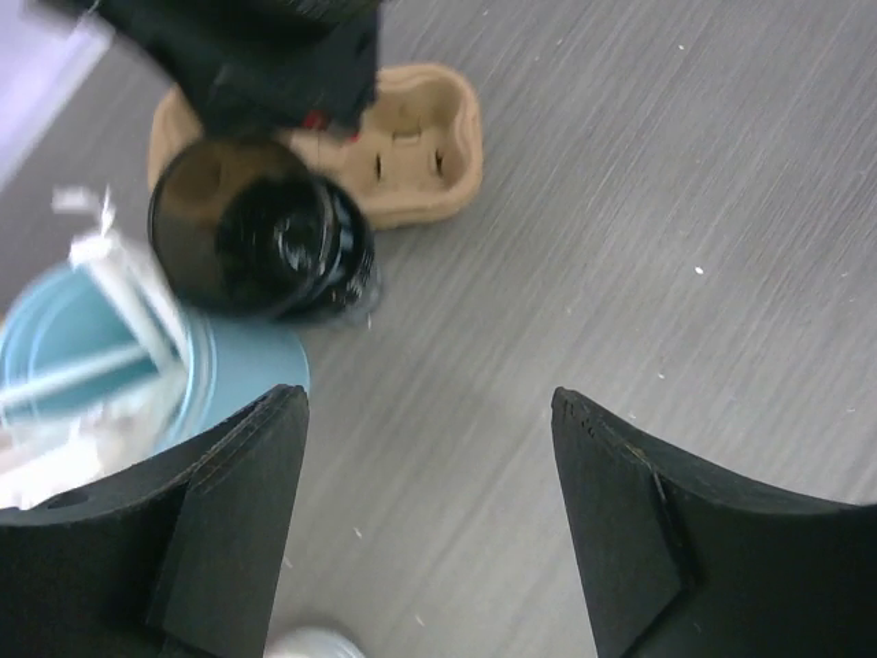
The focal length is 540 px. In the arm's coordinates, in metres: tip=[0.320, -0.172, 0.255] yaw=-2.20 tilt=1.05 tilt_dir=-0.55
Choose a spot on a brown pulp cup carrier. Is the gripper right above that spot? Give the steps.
Brown pulp cup carrier: at (413, 165)
Going straight down, the gripper lands at: (475, 412)
Gap right in the image ≈ -0.042 m
Gap up in the image ≈ 0.178 m
Image right, in the arm's axes = (cos(yaw), sin(yaw)) = (cos(-2.20), sin(-2.20)) = (-0.589, -0.808)
Image up, in the arm's axes = (-sin(yaw), cos(yaw)) = (0.808, -0.589)
Move = gap right × image right + gap up × image up = -0.042 × (-0.589, -0.808) + 0.178 × (0.808, -0.589) = (0.169, -0.071) m
Goal = tip + move = (0.320, -0.172) + (0.169, -0.071) = (0.489, -0.243) m
Distance to move = √(0.169² + (-0.071)²) = 0.183 m
Lined up (within 0.02 m)? 0.183 ≥ 0.02, so no
